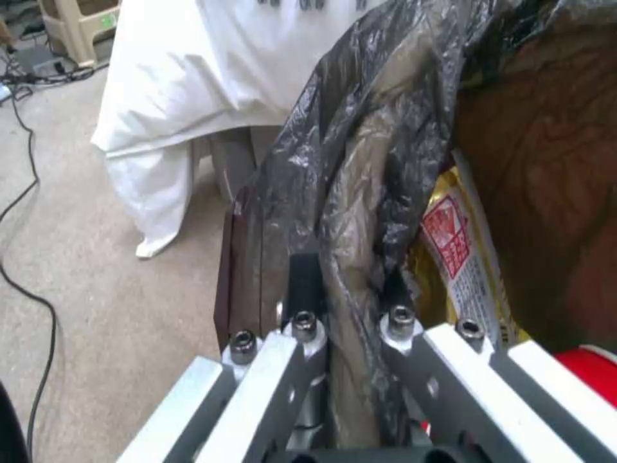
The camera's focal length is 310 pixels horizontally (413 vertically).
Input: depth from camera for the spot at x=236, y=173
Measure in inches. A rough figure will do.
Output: 30 in
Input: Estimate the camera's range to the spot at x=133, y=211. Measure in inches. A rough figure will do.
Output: 26 in
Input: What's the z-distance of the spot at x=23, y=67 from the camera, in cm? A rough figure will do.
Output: 154 cm
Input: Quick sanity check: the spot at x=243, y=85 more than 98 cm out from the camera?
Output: no
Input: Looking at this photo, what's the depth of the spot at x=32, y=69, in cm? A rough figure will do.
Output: 153 cm
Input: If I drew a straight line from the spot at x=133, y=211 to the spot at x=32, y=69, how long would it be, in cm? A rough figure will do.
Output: 142 cm
